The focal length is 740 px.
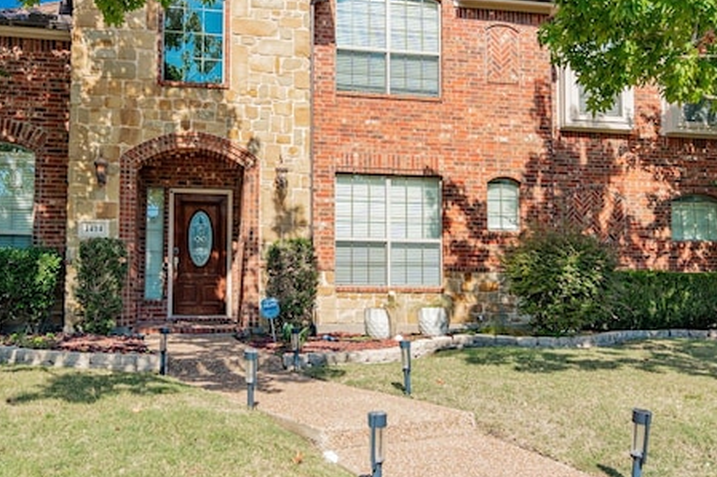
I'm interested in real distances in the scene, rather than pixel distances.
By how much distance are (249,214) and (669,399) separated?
24.6 feet

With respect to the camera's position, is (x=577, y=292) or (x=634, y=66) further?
(x=577, y=292)

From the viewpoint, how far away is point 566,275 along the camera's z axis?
13.4 m

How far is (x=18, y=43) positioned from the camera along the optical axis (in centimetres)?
1300

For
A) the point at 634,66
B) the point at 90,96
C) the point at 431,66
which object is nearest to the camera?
the point at 634,66

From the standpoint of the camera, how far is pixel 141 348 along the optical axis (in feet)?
35.4

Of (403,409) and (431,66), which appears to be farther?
(431,66)

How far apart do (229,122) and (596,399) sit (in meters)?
7.65

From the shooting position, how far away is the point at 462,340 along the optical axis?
12.8 metres

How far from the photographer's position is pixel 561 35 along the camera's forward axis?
10.1 meters

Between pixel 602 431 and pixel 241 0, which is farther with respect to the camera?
pixel 241 0

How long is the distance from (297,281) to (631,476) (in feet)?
23.0

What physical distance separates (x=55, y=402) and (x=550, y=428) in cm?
503

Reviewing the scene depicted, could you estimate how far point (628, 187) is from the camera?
16.1m

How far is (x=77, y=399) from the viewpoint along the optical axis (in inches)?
287

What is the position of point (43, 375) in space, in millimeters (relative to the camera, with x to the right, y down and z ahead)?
(-3728, 1622, 8519)

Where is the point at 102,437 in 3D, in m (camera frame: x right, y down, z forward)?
(-2.13, 1.66, 6.01)

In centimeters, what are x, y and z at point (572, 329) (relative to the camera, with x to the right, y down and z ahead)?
(388, 167, 1369)

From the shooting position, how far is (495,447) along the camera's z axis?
7.30 metres

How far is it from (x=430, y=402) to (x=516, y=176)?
7698mm

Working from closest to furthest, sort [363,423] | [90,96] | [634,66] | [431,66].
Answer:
1. [363,423]
2. [634,66]
3. [90,96]
4. [431,66]

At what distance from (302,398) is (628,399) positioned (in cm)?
383

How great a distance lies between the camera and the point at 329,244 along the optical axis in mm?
14121
